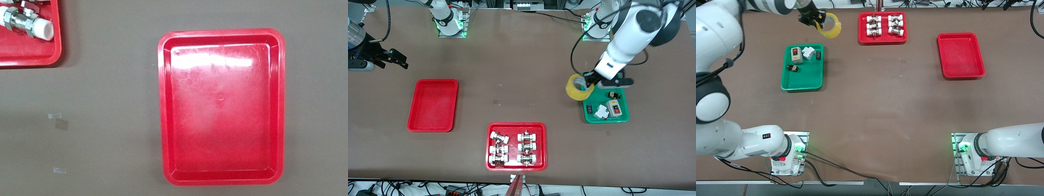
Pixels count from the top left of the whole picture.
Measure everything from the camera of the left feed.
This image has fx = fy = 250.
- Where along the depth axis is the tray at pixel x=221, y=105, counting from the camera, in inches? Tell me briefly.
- Roughly 22.3 inches from the viewpoint.
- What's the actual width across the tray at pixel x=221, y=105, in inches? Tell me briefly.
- Just about 10.3 inches.
